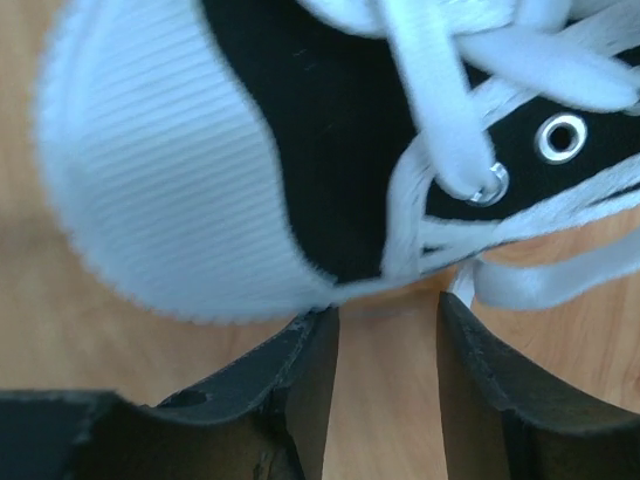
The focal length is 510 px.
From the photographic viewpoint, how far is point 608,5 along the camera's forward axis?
0.248 feet

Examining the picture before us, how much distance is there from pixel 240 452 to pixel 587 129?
2.91 inches

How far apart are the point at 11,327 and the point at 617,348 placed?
191 millimetres

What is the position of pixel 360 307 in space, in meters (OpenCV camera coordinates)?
(0.013, 0.021, 0.157)

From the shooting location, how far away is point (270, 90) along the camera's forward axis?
0.313 ft

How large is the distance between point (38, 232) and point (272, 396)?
10.0cm

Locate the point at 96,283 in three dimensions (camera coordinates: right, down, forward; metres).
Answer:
(-0.062, 0.012, 0.152)

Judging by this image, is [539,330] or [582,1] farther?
[539,330]

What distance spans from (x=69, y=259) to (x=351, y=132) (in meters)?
0.095

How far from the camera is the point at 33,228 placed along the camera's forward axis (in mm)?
146

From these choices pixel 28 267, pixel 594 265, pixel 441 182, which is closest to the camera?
pixel 441 182

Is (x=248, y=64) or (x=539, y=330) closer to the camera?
(x=248, y=64)

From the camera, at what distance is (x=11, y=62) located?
0.436ft

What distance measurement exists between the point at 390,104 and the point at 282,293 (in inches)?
1.90

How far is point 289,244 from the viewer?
108 millimetres

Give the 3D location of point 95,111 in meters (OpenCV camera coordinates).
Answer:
(-0.040, -0.023, 0.097)

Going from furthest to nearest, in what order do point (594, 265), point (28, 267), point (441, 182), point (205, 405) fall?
point (28, 267), point (594, 265), point (441, 182), point (205, 405)

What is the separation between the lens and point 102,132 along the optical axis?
0.322ft

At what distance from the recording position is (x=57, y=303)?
15.4cm

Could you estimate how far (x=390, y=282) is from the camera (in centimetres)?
11.3

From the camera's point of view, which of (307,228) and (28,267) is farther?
(28,267)

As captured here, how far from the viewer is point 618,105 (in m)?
0.077

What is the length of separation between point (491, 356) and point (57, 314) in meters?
0.123
